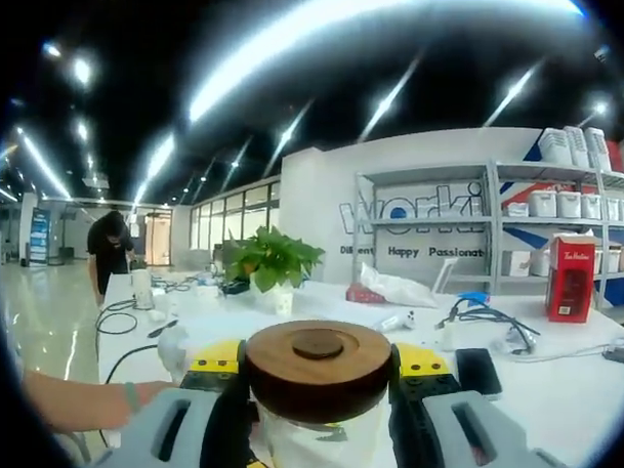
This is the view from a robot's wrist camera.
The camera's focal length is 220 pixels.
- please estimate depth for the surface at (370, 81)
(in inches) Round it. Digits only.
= 83
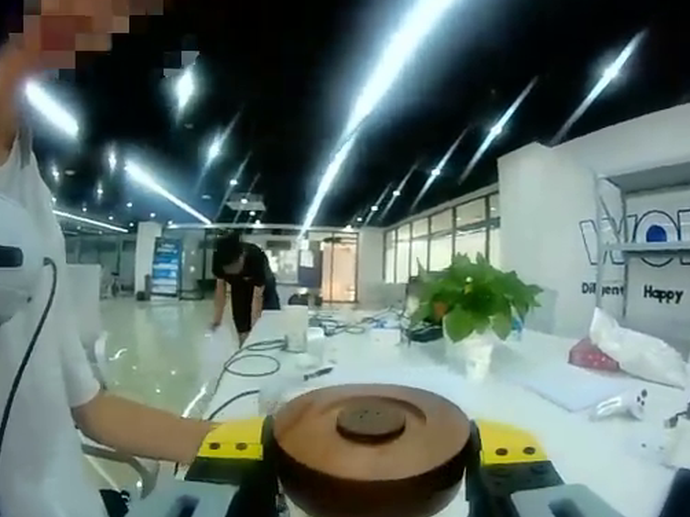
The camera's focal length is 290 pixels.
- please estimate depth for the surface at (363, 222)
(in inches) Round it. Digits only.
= 233
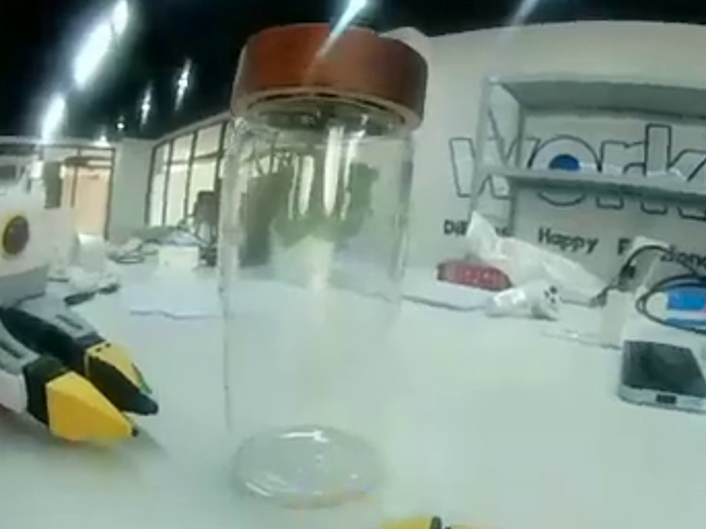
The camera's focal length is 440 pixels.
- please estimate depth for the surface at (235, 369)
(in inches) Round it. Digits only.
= 6
